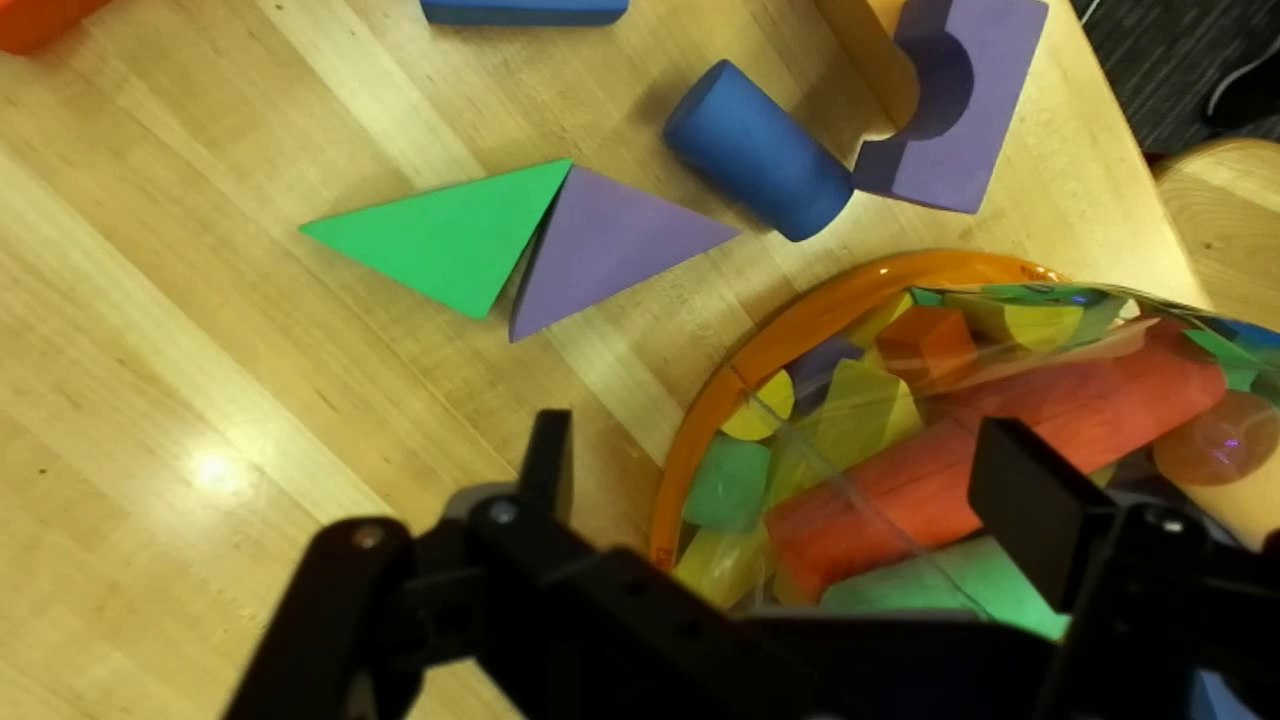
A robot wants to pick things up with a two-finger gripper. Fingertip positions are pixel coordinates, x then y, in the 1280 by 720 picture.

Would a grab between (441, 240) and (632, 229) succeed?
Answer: No

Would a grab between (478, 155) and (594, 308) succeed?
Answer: Yes

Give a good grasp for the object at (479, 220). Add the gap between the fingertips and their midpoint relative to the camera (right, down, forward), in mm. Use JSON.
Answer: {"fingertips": [[505, 142], [560, 336]], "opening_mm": 84, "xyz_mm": [-45, -50, 308]}

